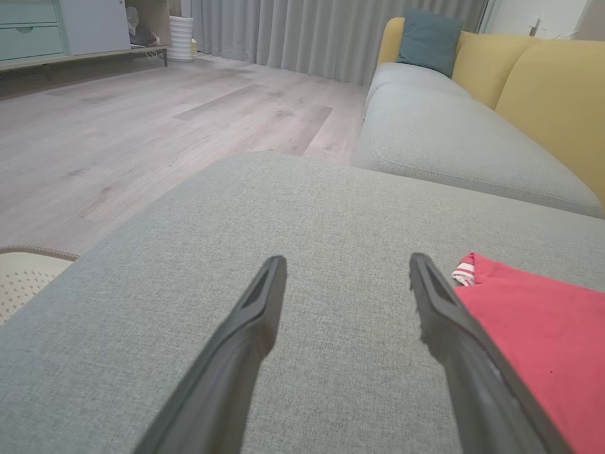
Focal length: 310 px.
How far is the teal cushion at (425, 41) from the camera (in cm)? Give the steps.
True span ≈ 43.0 cm
Opposite edges: (402, 36), (455, 48)
Apparent span = sqrt((455 - 402)^2 + (48 - 36)^2) = 54 px
Distance from the camera = focal length * true span / apparent span = 310 * 43.0 / 54 = 246.9 cm
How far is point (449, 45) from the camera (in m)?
2.433
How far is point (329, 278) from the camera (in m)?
0.267
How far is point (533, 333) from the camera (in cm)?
21.6
